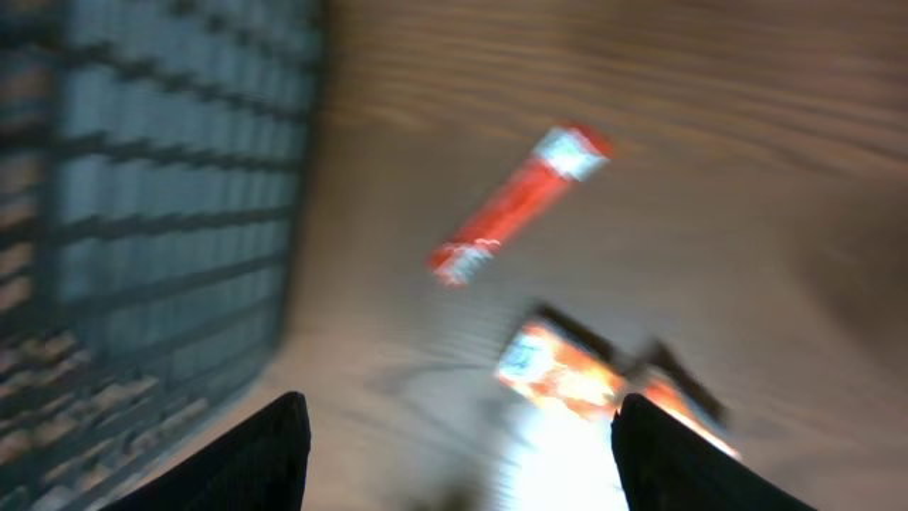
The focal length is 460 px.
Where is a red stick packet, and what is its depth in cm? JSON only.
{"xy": [572, 151], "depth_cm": 33.4}
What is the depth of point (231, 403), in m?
0.354
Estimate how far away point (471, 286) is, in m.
0.374
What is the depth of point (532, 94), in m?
0.344
